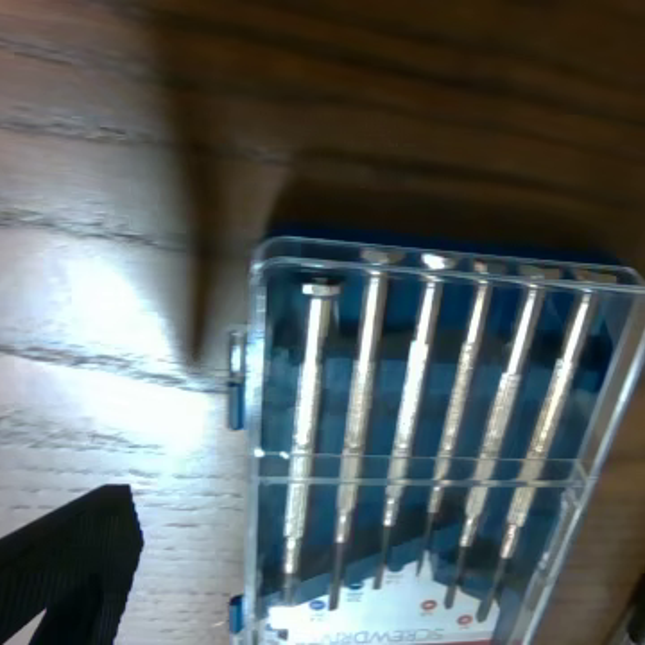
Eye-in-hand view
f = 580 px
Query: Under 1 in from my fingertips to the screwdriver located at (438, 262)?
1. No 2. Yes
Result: 1. No
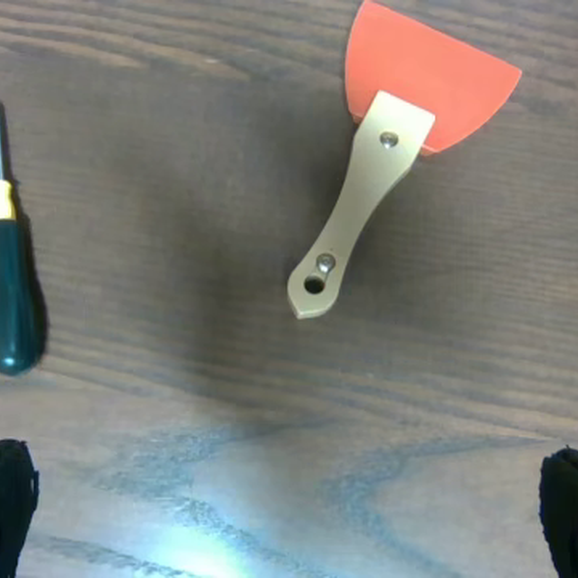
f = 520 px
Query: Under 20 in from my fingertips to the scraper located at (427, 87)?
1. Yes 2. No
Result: 1. Yes
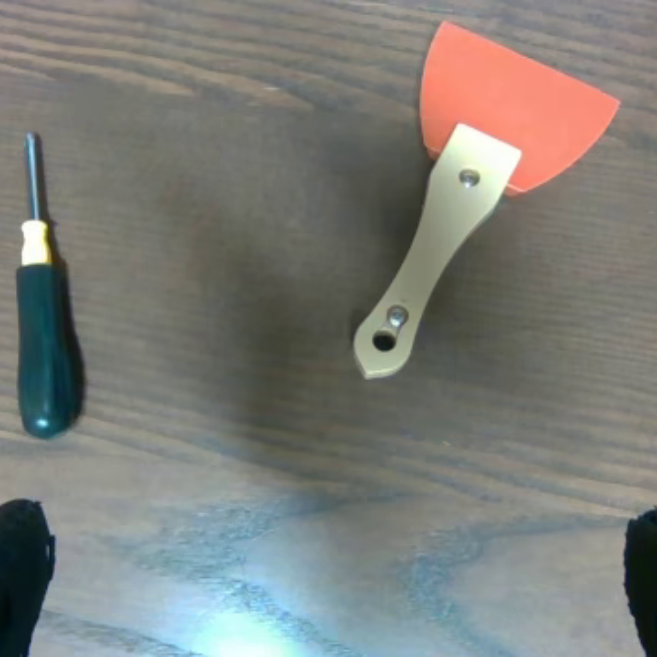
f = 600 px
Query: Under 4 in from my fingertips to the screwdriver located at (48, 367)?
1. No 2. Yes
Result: 1. No
